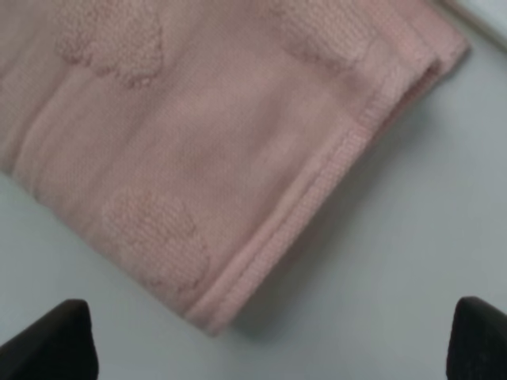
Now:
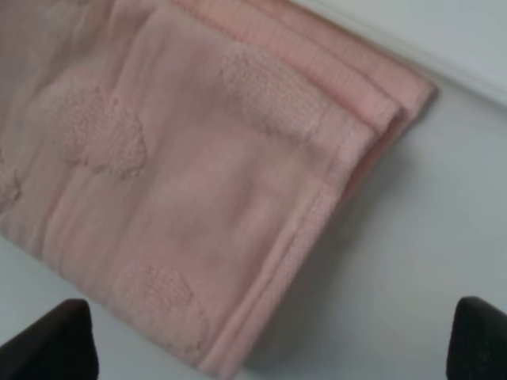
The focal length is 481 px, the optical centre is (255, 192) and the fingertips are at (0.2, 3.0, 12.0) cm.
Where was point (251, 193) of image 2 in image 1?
[276, 122]
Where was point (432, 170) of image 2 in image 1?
[454, 131]
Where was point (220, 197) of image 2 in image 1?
[240, 123]
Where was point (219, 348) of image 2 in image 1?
[219, 289]
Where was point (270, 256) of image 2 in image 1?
[288, 193]
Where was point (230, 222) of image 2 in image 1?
[250, 150]
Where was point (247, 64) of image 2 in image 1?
out of view
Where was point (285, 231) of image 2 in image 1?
[307, 169]
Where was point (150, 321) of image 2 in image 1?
[141, 252]
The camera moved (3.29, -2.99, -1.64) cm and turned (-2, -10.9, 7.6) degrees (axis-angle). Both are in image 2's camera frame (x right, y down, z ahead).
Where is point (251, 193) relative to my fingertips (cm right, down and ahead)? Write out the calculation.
Match in image 1: (276, 122)
Lens distortion: small
With the camera's turn undone = (276, 122) rotated by (2, 10.9, -7.6) degrees = (359, 94)
Shift in x = 359 - 251 = 108 px
Pixels from centre = 359 - 255 = 104 px
Depth = (focal length * move right - pixels from centre * move ahead) / shift = (481 * 3.29 - 104 * (-1.64)) / 108 = (1582.49 - (-170.56)) / 108 = 1753.05 / 108 = 16.2 cm
Right of the camera = (x - centre x) * depth / focal length = (251 - 255) * 16.2 / 481 = -0.1 cm
Down from the camera = (y - centre y) * depth / focal length = (193 - 192) * 16.2 / 481 = 0.0 cm
Offset = (right, down, depth) - fingertips = (-0.1, 0.0, 16.2) - (0.2, 3.0, 12.0) = (-0.3, -3.0, 4.2) cm
Is that point where the fingertips would close? no
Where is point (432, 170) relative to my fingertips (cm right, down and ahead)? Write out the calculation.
Match in image 1: (454, 131)
Lens distortion: small
With the camera's turn undone = (454, 131) rotated by (2, 10.9, -7.6) degrees = (561, 71)
Shift in x = 561 - 432 = 129 px
Pixels from centre = 561 - 255 = 306 px
Depth = (focal length * move right - pixels from centre * move ahead) / shift = (481 * 3.29 - 306 * (-1.64)) / 129 = (1582.49 - (-501.84)) / 129 = 2084.33 / 129 = 16.2 cm
Right of the camera = (x - centre x) * depth / focal length = (432 - 255) * 16.2 / 481 = 6.0 cm
Down from the camera = (y - centre y) * depth / focal length = (170 - 192) * 16.2 / 481 = -0.7 cm
Offset = (right, down, depth) - fingertips = (6.0, -0.7, 16.2) - (0.2, 3.0, 12.0) = (5.8, -3.7, 4.2) cm
Is that point where the fingertips would close? no
